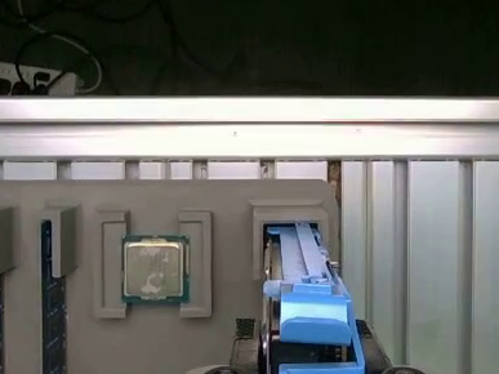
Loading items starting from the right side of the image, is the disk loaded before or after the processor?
before
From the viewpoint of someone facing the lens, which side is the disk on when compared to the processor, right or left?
left
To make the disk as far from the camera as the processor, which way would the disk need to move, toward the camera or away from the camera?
away from the camera
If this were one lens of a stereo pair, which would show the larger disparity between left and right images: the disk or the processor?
the disk
